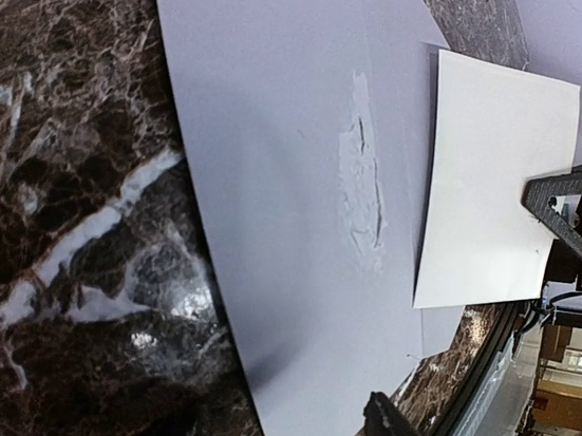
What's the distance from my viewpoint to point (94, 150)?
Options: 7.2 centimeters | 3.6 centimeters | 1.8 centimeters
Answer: 7.2 centimeters
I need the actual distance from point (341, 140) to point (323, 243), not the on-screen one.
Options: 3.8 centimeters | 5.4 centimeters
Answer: 3.8 centimeters
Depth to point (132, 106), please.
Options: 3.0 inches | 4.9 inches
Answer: 3.0 inches
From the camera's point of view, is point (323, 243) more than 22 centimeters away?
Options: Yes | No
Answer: No
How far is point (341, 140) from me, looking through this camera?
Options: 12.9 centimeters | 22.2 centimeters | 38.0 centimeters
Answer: 12.9 centimeters
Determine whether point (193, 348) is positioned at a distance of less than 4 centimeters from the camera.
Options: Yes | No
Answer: No
